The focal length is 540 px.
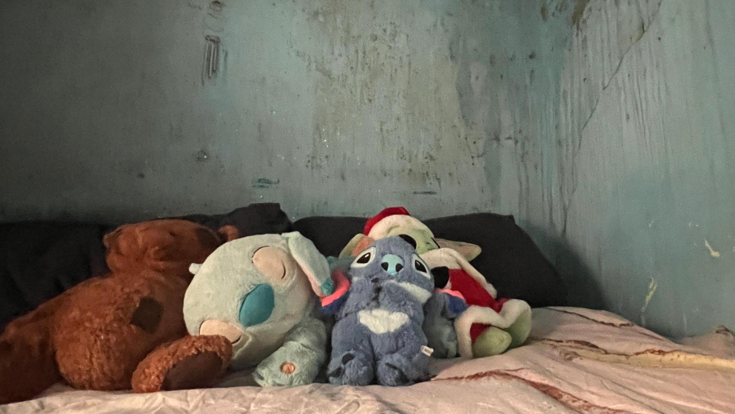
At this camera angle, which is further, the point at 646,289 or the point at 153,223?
the point at 646,289

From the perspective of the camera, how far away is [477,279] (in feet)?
4.08

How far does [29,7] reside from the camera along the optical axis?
1.84 m

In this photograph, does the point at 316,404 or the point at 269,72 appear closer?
the point at 316,404

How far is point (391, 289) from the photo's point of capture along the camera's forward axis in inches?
39.1

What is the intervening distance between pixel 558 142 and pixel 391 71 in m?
0.69

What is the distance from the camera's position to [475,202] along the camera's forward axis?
2049 millimetres

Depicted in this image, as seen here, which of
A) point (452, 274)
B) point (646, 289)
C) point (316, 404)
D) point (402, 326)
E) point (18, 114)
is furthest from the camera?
point (18, 114)

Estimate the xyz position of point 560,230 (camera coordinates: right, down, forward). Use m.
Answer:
(0.72, 0.09, 1.97)

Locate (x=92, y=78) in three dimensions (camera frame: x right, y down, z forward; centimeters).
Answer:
(-89, -42, 185)

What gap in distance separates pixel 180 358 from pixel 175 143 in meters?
1.14

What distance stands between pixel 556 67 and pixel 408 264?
54.7 inches

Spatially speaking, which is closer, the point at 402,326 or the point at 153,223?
the point at 402,326

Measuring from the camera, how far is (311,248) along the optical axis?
41.5 inches

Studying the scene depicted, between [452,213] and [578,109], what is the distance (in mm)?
590

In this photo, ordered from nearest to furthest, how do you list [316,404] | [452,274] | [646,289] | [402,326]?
[316,404] → [402,326] → [452,274] → [646,289]

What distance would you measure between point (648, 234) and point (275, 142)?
4.07 feet

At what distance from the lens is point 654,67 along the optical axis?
1496 millimetres

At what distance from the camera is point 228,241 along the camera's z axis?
1.25 metres

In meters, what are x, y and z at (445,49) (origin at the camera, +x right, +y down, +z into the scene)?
(0.32, -0.62, 2.12)

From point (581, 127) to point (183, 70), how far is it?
1.40 metres

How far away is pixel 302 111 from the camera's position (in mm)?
1967

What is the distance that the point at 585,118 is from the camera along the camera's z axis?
6.09 feet
